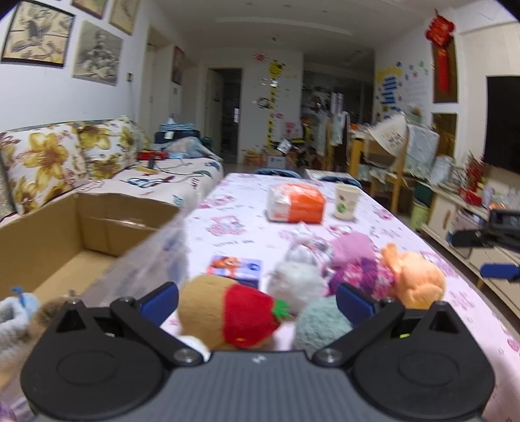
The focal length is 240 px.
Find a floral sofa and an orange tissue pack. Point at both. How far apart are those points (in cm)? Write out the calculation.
Floral sofa: pixel (58, 159), depth ≈ 71.8 cm
Orange tissue pack: pixel (296, 203), depth ≈ 49.2 cm
Gap across the image ≈ 92.7 cm
Depth gap = 71.8 − 49.2 = 22.6 cm
Total distance = √(gap across the image² + depth gap²) = √(92.7² + 22.6²) = 95.4 cm
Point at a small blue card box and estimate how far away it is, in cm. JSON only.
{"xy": [236, 268], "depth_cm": 29.1}
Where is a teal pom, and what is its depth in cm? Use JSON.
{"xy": [320, 323], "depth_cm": 18.6}
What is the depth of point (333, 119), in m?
2.143
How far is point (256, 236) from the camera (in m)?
0.435
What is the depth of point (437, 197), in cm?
134.7
